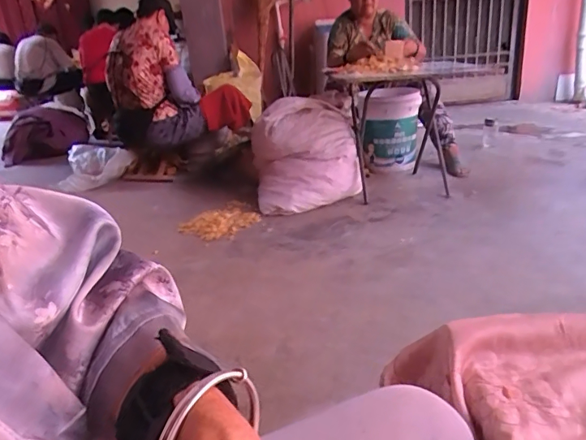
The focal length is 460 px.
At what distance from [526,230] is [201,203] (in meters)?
1.299

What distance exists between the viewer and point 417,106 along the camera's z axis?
2.072 metres

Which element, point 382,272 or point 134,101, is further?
point 134,101

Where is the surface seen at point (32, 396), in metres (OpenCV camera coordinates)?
(-0.106, 0.072, 0.188)

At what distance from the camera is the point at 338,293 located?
1276mm

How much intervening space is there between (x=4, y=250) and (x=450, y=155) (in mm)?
2192

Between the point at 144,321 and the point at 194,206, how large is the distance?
189.4cm

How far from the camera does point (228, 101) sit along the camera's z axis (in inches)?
77.79

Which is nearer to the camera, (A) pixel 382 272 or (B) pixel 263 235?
(A) pixel 382 272

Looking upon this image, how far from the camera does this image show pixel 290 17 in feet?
7.975

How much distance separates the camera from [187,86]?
79.30 inches

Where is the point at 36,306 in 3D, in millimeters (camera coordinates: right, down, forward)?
(-120, 40, 216)

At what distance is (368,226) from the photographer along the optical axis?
160.0 cm

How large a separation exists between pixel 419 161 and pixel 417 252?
1.090 meters

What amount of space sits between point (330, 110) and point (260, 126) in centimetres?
29.7

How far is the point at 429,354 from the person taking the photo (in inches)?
18.15

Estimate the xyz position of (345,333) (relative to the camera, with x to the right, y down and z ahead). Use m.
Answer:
(0.116, 0.251, 1.025)

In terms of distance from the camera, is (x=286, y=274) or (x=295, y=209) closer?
(x=286, y=274)

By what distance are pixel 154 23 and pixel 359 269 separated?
54.27 inches

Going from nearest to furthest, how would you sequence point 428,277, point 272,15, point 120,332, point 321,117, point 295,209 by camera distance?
point 120,332 < point 428,277 < point 295,209 < point 321,117 < point 272,15

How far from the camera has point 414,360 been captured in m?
0.478

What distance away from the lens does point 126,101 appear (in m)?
2.016

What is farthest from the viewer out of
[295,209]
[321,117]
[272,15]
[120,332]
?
[272,15]
